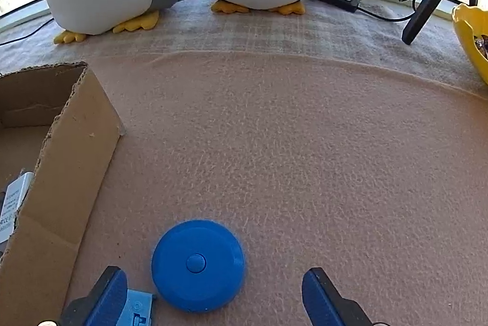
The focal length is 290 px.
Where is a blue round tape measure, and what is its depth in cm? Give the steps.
Pixel: (197, 258)
Edges: (198, 220), (198, 311)
Size in the image = 311 - 220 = 91 px
Actual size: about 4.6 cm
Distance from the camera = focal length * actual size / size in the image = 290 * 4.6 / 91 = 14.7 cm
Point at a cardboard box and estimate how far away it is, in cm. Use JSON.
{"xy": [73, 147], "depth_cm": 14.9}
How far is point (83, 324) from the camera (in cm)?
7.3
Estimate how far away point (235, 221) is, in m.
0.166
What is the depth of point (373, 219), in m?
0.154
